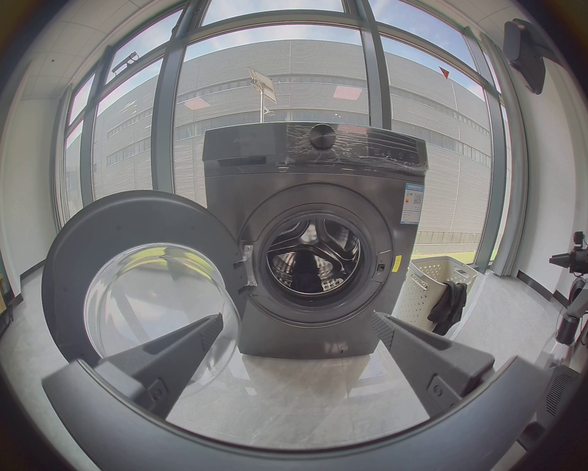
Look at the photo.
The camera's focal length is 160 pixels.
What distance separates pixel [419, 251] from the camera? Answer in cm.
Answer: Approximately 111.2 centimetres
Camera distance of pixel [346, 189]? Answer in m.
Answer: Approximately 0.364 metres
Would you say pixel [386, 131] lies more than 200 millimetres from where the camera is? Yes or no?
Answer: Yes
